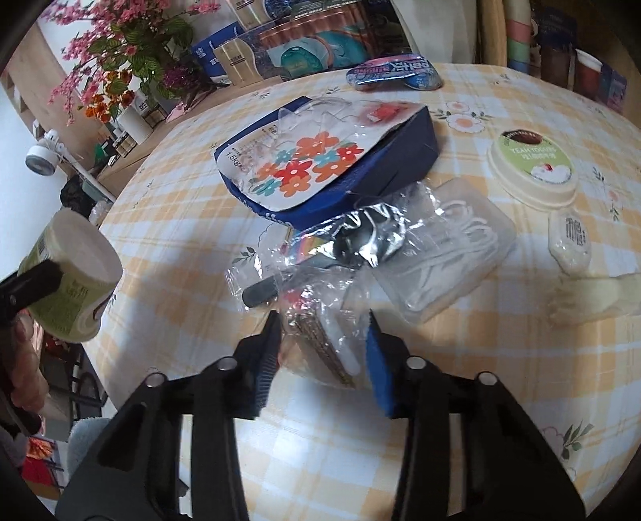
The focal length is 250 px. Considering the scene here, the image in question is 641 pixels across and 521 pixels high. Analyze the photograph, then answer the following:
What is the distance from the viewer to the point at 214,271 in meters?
0.184

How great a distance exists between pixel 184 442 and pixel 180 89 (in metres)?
1.063

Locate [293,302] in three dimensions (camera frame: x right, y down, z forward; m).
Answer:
(-0.014, 0.023, 0.122)

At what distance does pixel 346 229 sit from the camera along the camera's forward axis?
0.122 m

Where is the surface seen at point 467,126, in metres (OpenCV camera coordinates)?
(0.141, -0.126, 0.183)

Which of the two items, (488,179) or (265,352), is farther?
(488,179)

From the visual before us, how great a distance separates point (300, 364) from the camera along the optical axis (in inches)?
4.79

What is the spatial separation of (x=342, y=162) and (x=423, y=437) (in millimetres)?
142

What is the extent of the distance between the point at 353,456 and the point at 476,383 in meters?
0.075

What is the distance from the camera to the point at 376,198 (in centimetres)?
12.9

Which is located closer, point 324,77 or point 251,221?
point 251,221

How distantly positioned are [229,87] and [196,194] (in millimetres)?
676

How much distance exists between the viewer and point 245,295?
0.148m

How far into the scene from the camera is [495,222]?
0.129 meters

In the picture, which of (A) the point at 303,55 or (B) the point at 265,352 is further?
(A) the point at 303,55

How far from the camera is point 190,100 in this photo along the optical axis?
710mm

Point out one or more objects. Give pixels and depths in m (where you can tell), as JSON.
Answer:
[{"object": "crumpled clear wrapper", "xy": [316, 304]}, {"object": "cream lid", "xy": [532, 172]}, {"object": "flattened blue carton", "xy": [321, 168], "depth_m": 0.146}]

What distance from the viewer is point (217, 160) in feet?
0.572
